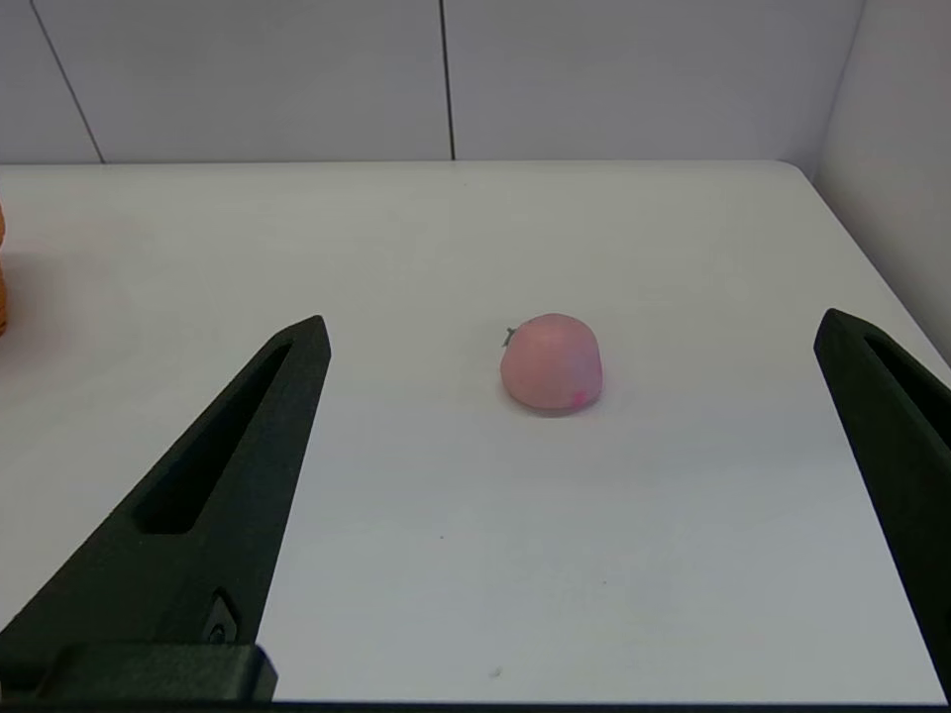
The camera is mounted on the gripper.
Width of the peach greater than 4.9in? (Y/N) N
